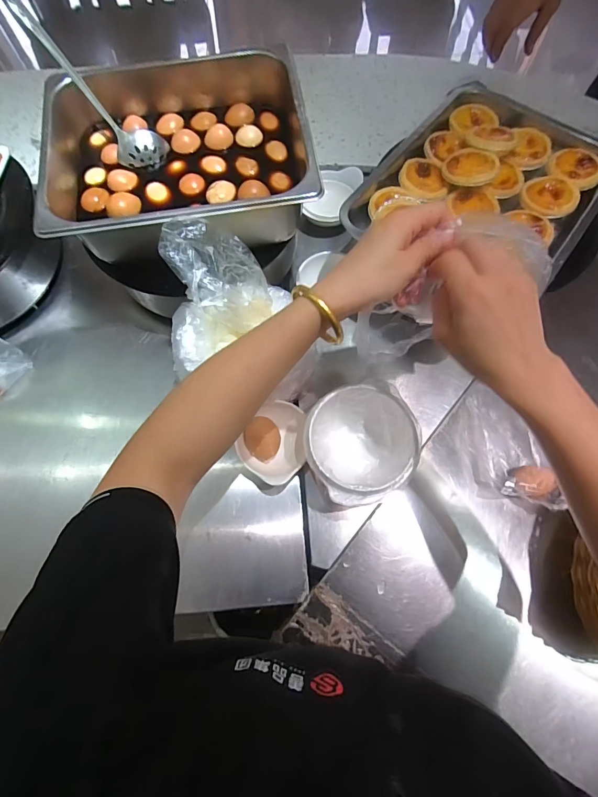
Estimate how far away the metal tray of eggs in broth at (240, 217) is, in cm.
50.4
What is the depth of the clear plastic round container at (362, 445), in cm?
49.0
